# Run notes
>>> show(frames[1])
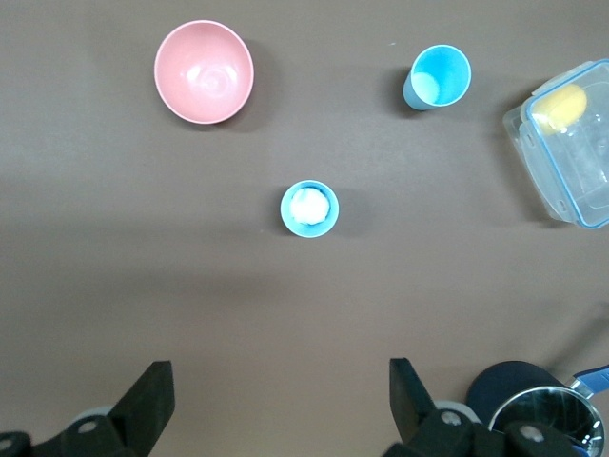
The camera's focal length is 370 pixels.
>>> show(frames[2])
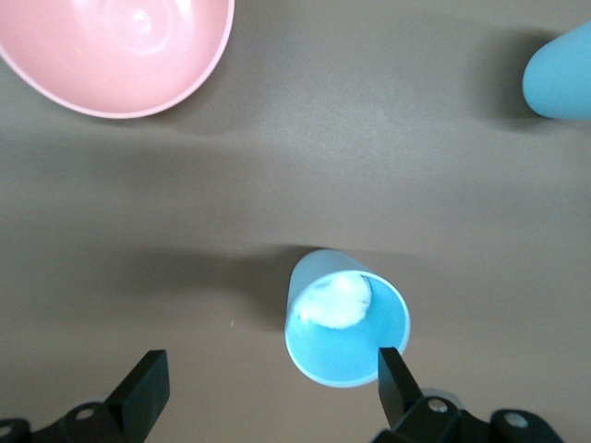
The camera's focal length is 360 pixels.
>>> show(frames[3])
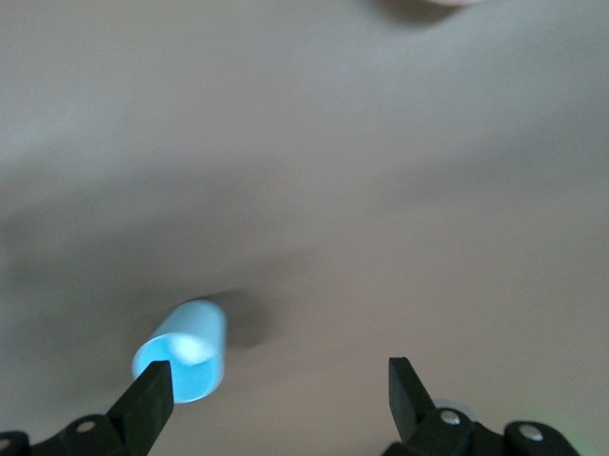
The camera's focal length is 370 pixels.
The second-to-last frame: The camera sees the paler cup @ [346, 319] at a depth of 26.5 centimeters.
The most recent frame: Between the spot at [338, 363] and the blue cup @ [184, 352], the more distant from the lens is the spot at [338, 363].
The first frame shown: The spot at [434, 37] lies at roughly 53.6 centimeters from the camera.
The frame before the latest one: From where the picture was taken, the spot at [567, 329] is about 32.0 centimeters away.
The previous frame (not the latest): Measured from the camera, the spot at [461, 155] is 27.6 centimeters away.
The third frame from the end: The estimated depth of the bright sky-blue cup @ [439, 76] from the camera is 52.6 centimeters.
